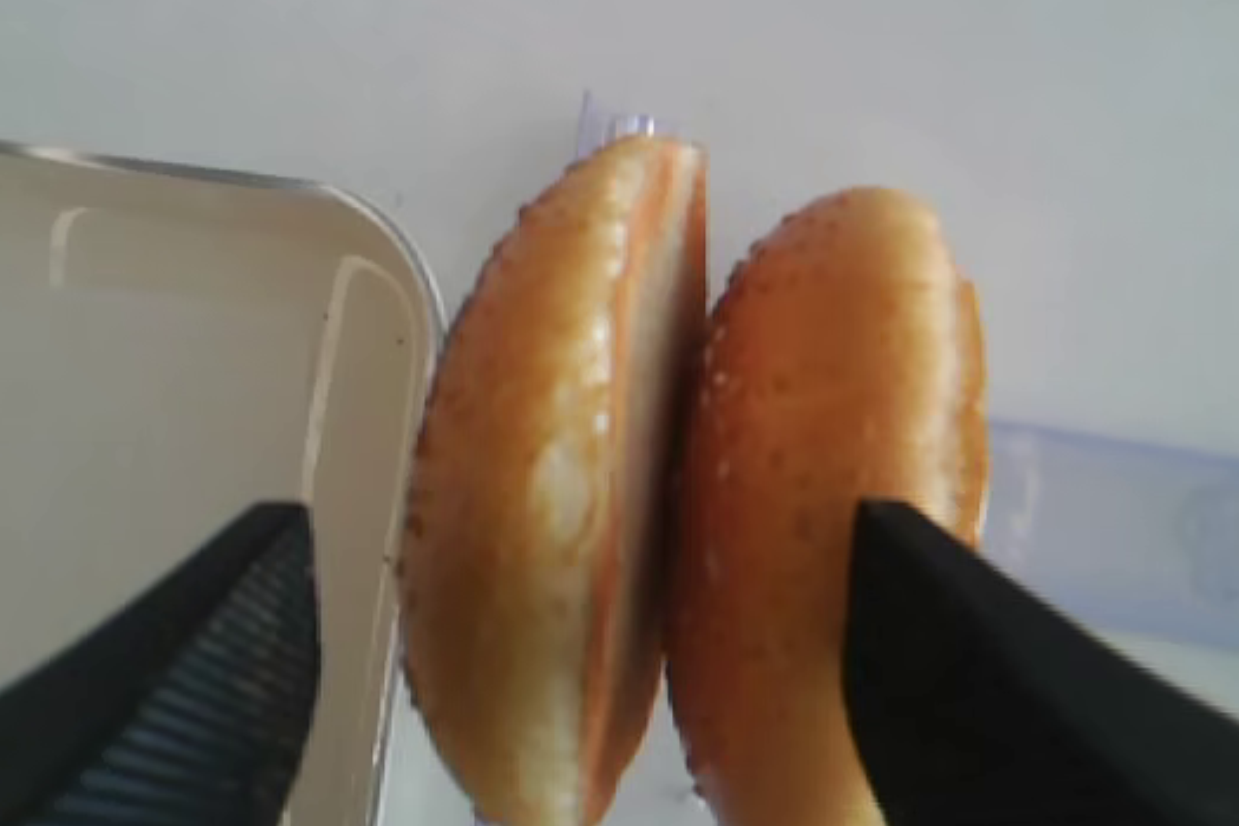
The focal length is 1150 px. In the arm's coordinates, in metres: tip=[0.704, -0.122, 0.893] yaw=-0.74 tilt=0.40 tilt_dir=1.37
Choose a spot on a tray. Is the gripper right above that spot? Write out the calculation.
Tray: at (83, 428)
Spot straight below the gripper: (585, 572)
Error right in the picture ≈ -0.124 m
Error up in the picture ≈ 0.003 m
Picture right, in the arm's axes = (cos(yaw), sin(yaw)) = (cos(-0.74), sin(-0.74)) = (0.738, -0.674)
Picture up, in the arm's axes = (-sin(yaw), cos(yaw)) = (0.674, 0.738)
Move = error right × picture right + error up × picture up = -0.124 × (0.738, -0.674) + 0.003 × (0.674, 0.738) = (-0.089, 0.086) m
Target = tip + move = (0.704, -0.122) + (-0.089, 0.086) = (0.615, -0.036) m
Distance to move = √((-0.089)² + 0.086²) = 0.124 m
Lined up (within 0.02 m)? 0.124 ≥ 0.02, so no
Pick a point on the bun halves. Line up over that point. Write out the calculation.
Bun halves: at (697, 518)
Spot straight below the gripper: (585, 572)
Error right in the picture ≈ 0.010 m
Error up in the picture ≈ 0.004 m
Picture right, in the arm's axes = (cos(yaw), sin(yaw)) = (cos(-0.74), sin(-0.74)) = (0.738, -0.674)
Picture up, in the arm's axes = (-sin(yaw), cos(yaw)) = (0.674, 0.738)
Move = error right × picture right + error up × picture up = 0.010 × (0.738, -0.674) + 0.004 × (0.674, 0.738) = (0.010, -0.004) m
Target = tip + move = (0.704, -0.122) + (0.010, -0.004) = (0.714, -0.126) m
Distance to move = √(0.010² + (-0.004)²) = 0.011 m
Already lined up (within 0.02 m)? 0.011 < 0.02, so yes
